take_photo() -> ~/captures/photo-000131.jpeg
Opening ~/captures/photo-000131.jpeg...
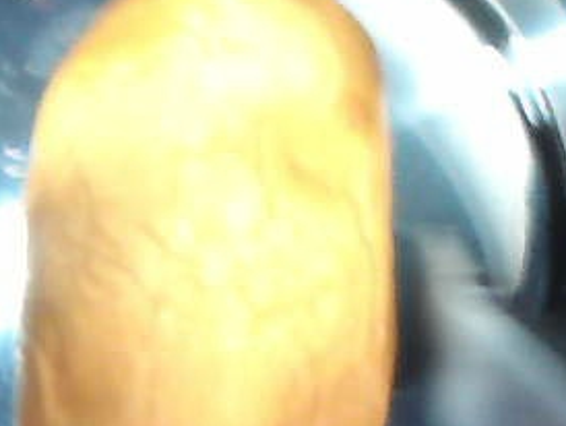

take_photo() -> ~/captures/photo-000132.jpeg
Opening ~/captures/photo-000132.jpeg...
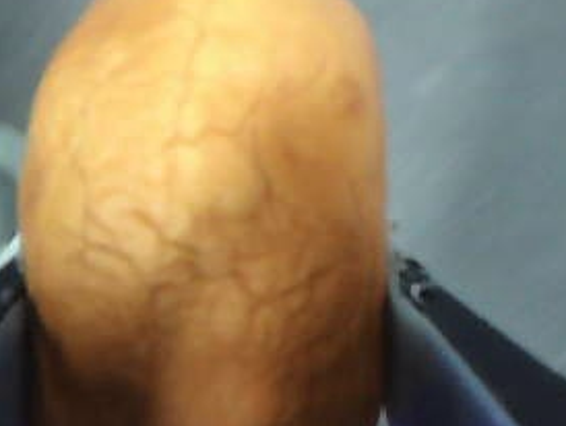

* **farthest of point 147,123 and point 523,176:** point 523,176
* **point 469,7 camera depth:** 63.2 cm
